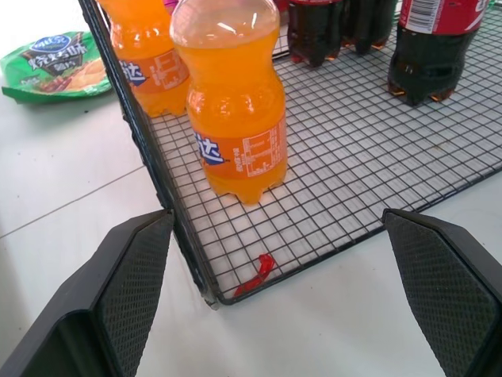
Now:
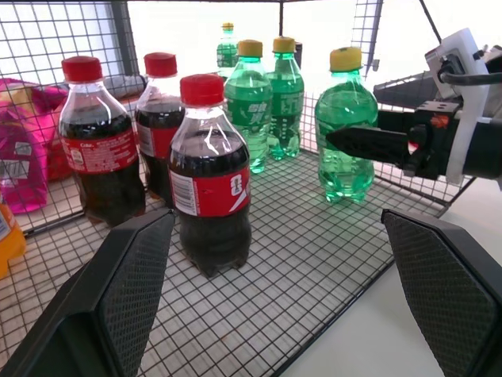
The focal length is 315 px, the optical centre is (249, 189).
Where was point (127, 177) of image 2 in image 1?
[335, 13]
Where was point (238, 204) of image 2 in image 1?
[475, 23]
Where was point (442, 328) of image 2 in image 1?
on the gripper
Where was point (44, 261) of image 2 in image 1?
hidden
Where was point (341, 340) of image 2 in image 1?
out of view
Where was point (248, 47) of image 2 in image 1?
out of view
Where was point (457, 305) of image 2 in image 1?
on the gripper
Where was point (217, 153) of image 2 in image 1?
out of view
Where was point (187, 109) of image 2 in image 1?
out of view
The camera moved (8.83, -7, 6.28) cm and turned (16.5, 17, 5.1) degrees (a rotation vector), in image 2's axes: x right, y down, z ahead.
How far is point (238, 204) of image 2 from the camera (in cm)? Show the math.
Same point in image 1: (475, 23)
Lens distortion: small
Corrected for the turn = (475, 23) rotated by (-16.5, -17, -5.1) degrees = (333, 129)
Disparity in x = 333 − 238 = 95 px
Pixels from centre = 333 − 249 = 84 px
Depth = (focal length × move right − pixels from centre × move ahead) ÷ disparity = (315 × 8.83 − 84 × 6.28) ÷ 95 = (2781.45 − 527.52) ÷ 95 = 2253.93 ÷ 95 = 23.7 cm
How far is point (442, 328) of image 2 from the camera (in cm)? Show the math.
Same point in image 1: it moves with the camera, so can't triangulate
Depth ≈ 7.2 cm
